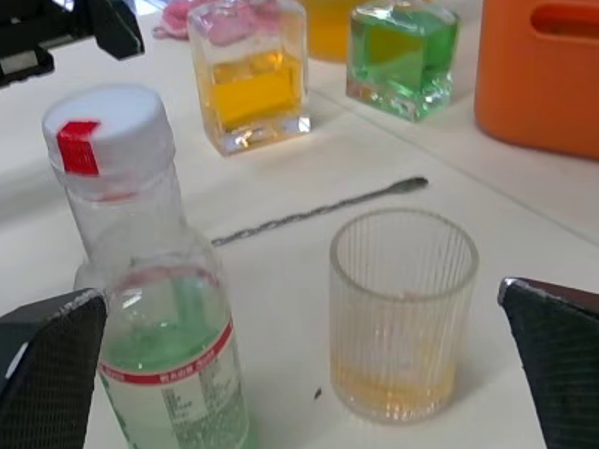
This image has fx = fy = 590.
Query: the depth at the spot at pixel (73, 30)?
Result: 12.4 inches or so.
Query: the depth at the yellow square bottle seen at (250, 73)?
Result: 19.6 inches or so.
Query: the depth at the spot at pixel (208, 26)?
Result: 19.0 inches or so.
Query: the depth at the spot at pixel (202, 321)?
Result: 8.7 inches or so.
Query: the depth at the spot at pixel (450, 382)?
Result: 12.2 inches or so.
